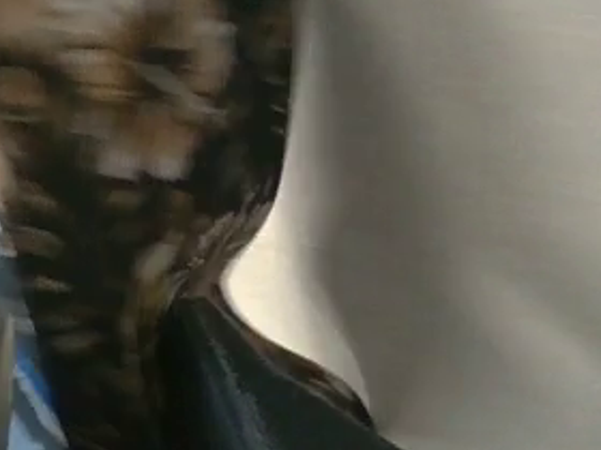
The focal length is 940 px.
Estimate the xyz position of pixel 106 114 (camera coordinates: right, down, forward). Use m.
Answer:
(-0.025, -0.014, 0.116)

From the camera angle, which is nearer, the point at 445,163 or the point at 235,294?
the point at 445,163

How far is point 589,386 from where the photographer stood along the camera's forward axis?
143mm

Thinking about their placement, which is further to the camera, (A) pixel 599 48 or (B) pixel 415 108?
(B) pixel 415 108

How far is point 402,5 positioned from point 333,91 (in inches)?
0.89

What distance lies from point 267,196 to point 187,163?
2.0cm

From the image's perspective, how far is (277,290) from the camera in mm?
192

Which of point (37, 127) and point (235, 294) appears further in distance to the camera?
point (235, 294)

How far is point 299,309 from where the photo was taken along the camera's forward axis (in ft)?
0.625

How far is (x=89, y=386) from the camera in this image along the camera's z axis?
12.2cm

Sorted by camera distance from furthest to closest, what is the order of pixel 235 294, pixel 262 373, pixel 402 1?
pixel 235 294 → pixel 402 1 → pixel 262 373

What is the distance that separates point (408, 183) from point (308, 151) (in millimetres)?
21

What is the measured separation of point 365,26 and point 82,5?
0.043m

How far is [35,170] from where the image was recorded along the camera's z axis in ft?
0.366

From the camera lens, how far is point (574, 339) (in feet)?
0.461

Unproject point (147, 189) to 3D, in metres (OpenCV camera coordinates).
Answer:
(-0.020, -0.005, 0.122)

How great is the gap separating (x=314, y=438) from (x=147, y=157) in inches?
1.88

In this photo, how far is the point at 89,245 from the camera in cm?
11.8

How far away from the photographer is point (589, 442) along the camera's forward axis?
149 mm

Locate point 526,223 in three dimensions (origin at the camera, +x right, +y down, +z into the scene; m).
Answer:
(0.030, 0.000, 0.135)

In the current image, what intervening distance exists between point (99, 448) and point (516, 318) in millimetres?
64

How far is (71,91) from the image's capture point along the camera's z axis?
11.3cm

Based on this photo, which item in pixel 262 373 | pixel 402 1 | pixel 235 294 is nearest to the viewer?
pixel 262 373
